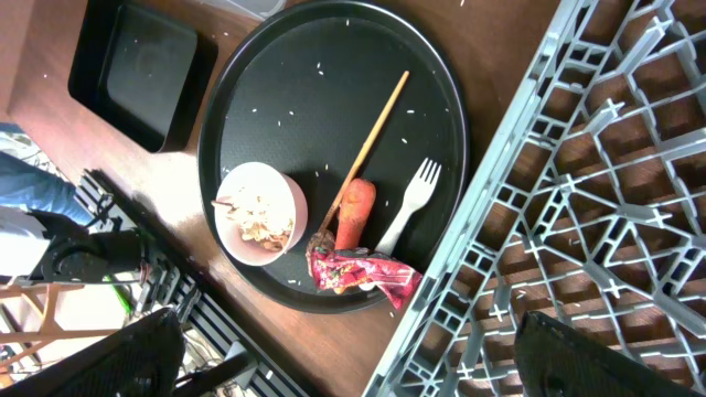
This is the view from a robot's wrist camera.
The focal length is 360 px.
From where this photo was taken, how far away is pixel x=295, y=331? A rough figure will do. Spell it out. forty-five centimetres
From where this photo was taken, how far away is pixel x=631, y=307? A rough figure will do. Spell it out. twenty-nine centimetres
From where this photo was taken, how far away is pixel x=174, y=258? A rough figure will do. Spell it out. fifty-two centimetres
From where this photo was taken, how far away is pixel x=116, y=263? A rough figure will do. Spell it out. forty-nine centimetres
From where this photo was taken, how far away is pixel x=130, y=226? A rough figure will do. Spell it out. fifty-five centimetres
